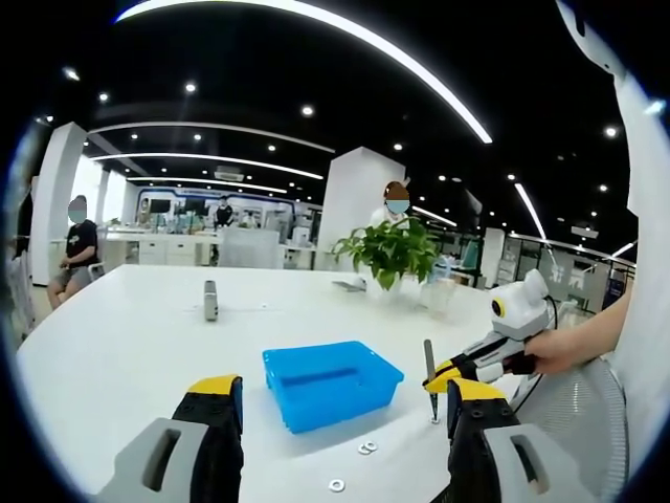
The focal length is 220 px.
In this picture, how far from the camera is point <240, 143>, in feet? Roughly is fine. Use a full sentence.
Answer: The distance from the camera to point <240, 143> is 11 feet.
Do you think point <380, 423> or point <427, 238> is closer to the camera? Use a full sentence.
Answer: Point <380, 423> and point <427, 238> differ in depth, and the closer of them is point <380, 423>.
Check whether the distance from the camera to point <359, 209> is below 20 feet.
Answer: Yes
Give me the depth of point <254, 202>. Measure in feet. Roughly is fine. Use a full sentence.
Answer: Point <254, 202> lies at roughly 16 feet from the camera.
